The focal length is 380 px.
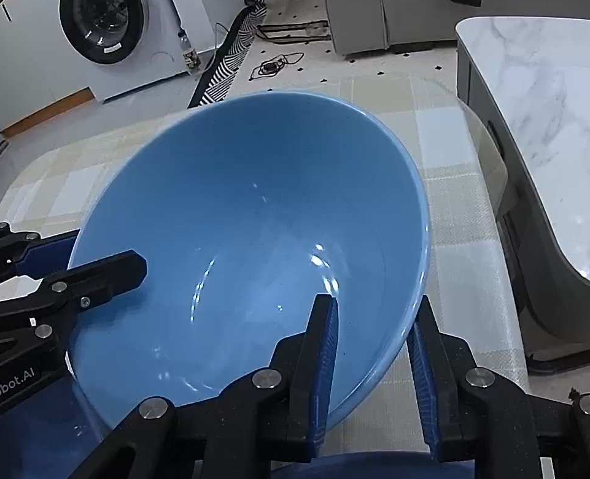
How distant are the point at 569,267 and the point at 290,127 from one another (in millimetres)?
305

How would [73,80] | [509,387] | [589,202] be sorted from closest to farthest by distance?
[509,387] < [589,202] < [73,80]

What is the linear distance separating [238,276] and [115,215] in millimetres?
85

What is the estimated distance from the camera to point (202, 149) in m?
0.217

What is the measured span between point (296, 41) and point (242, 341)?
169.4 centimetres

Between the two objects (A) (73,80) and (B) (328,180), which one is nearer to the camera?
(B) (328,180)

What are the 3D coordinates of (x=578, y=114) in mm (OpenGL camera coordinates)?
(395, 176, -399)

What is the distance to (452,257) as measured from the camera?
24.6 centimetres

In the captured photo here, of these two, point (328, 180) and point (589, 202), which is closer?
point (328, 180)

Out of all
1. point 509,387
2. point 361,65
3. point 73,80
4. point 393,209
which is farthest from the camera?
point 73,80

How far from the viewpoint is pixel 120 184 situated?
8.17 inches

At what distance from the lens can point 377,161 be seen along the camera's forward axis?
16.2 cm

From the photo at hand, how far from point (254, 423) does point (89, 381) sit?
12.0 centimetres

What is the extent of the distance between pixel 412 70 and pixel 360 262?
1.262 metres

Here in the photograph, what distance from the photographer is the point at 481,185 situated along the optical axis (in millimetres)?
273

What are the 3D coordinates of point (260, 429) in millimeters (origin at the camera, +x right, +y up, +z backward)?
(-8, -38, -69)

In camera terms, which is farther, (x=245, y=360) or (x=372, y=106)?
(x=372, y=106)

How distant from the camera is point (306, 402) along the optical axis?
0.074m

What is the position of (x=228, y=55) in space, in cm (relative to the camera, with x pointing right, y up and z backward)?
(-35.8, 88.3, -166.8)

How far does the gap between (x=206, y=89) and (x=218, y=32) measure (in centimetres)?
34.1

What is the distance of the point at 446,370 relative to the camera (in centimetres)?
7.8

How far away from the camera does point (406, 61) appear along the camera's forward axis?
4.134ft

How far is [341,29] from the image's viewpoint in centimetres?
124.9
